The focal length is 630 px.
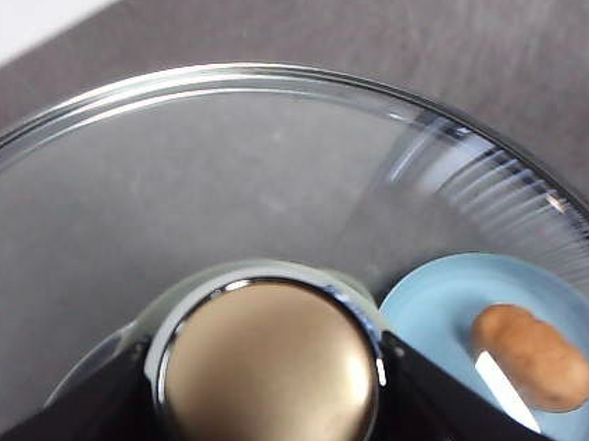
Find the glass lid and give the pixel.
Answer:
(92, 212)

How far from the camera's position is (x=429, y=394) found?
0.101m

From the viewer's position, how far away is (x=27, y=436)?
0.087m

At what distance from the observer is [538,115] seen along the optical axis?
2.206ft

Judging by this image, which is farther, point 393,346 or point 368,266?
point 368,266

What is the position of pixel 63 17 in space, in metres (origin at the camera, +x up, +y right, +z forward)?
(0.232, -0.263, 0.713)

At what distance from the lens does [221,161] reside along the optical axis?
2.036 feet

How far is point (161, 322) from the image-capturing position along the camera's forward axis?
4.51 inches

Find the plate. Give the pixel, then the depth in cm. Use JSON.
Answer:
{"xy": [438, 311], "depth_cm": 54.0}

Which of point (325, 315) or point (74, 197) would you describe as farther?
point (74, 197)

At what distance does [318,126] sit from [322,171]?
60 millimetres

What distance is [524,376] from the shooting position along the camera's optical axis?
467mm

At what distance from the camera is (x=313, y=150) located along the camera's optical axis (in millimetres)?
637

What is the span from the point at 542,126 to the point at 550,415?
30.7cm

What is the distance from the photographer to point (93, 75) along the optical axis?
2.263 feet

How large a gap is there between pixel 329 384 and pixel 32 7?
2.263 feet

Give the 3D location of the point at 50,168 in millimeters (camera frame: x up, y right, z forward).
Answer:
(52, -243, 621)

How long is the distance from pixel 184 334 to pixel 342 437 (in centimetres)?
3.1

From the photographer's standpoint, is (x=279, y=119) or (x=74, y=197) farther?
(x=279, y=119)
